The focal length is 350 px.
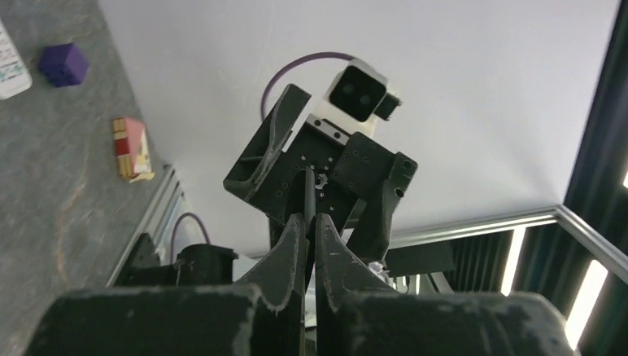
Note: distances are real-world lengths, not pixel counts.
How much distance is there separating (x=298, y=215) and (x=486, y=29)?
0.686 meters

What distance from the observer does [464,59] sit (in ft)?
2.245

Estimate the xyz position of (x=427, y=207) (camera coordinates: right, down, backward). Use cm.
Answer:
(28.2, 7.3, -87.2)

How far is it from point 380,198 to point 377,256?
0.181ft

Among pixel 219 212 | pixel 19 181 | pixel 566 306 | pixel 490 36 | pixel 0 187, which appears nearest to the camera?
pixel 0 187

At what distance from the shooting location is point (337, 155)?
309 millimetres

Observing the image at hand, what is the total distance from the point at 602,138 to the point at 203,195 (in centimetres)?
233.6

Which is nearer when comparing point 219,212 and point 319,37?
point 319,37

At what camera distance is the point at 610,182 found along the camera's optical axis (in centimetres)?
204.9

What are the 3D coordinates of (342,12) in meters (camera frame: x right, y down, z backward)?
(0.052, -0.296, -0.624)

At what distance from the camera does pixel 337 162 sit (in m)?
0.295

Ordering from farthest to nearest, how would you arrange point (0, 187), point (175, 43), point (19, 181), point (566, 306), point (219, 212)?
1. point (566, 306)
2. point (219, 212)
3. point (175, 43)
4. point (19, 181)
5. point (0, 187)

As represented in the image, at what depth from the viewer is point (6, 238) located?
32.1 centimetres

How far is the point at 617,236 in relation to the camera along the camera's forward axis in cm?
206.1

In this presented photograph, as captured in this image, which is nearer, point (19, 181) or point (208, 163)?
point (19, 181)

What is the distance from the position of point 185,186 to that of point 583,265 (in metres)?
2.803

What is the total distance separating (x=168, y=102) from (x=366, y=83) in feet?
1.631

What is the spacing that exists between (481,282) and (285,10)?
396.1 centimetres

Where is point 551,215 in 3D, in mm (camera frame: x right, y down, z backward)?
(612, 96, -893)

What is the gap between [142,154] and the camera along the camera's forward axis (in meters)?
0.575

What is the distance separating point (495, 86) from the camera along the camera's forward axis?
72.0 cm

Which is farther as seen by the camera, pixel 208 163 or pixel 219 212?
pixel 219 212

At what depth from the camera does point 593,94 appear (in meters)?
0.753
